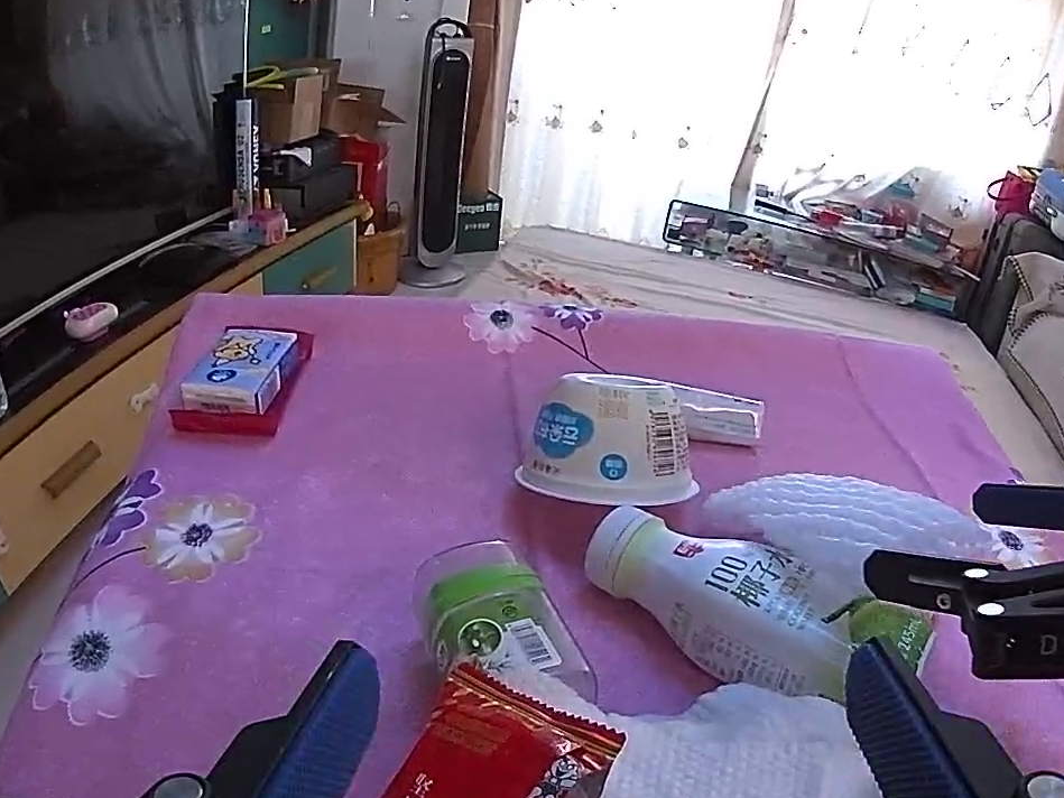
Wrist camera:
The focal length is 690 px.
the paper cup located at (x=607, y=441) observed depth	31.4cm
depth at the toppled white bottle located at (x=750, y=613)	25.3cm
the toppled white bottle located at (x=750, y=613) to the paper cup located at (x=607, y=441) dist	10.6cm
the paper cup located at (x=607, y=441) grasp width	7.7cm
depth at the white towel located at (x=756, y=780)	19.6cm
